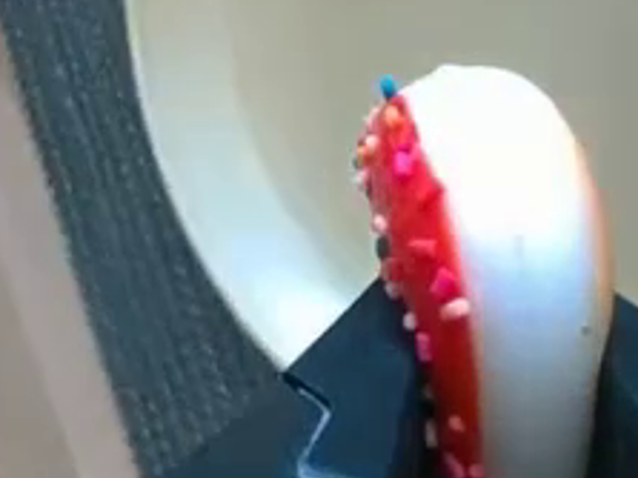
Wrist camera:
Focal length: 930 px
Quick sanity check: pixel 30,301 more than 70 centimeters out from the camera?

No.

Please report how much more distance separates the camera from pixel 582,87 than from the red donut located at 479,304. Measure in cm. A rough figure will do.

Subtracting the depth of the red donut located at 479,304 from that of pixel 582,87 gives 8 centimeters.

Taking depth into account, what's the distance between pixel 582,87 and the red donut located at 479,304 in cm? A rough figure will do.

distance from pixel 582,87 to the red donut located at 479,304 is roughly 9 centimeters

I want to know how far pixel 316,367 is from the camera. Measure in cm. A rough figure will do.

From the lens, pixel 316,367 is about 8 centimeters away.

Pick the nearer of pixel 556,35 and pixel 276,187.

Between pixel 556,35 and pixel 276,187, the one that comes first in depth is pixel 556,35.

Pixel 250,224 and pixel 41,207: which of them is farther from the lens?

In terms of distance to the camera, between pixel 250,224 and pixel 41,207 the larger belongs to pixel 41,207.

how far is it pixel 41,207 to pixel 556,35
Measure in cm. A rough figure will do.

Pixel 556,35 lies at a distance from pixel 41,207 of about 18 centimeters.

